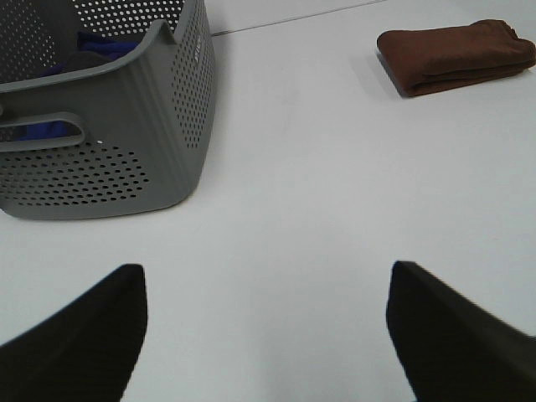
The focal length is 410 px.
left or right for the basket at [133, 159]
Left.
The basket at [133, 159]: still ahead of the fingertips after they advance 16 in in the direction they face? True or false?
False.
